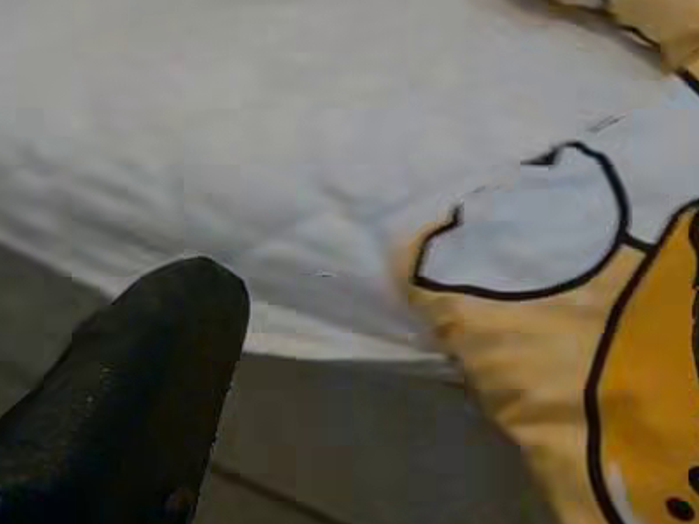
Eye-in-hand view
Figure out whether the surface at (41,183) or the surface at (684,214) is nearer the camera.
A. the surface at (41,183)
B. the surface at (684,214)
B
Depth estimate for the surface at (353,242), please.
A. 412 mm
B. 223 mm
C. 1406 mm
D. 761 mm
A
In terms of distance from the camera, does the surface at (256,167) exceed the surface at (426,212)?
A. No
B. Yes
B
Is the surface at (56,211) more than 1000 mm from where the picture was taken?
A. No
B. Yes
A
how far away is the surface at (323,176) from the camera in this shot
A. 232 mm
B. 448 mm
B
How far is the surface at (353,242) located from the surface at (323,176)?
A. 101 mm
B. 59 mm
B
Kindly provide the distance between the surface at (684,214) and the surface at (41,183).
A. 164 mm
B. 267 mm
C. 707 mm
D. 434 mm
D
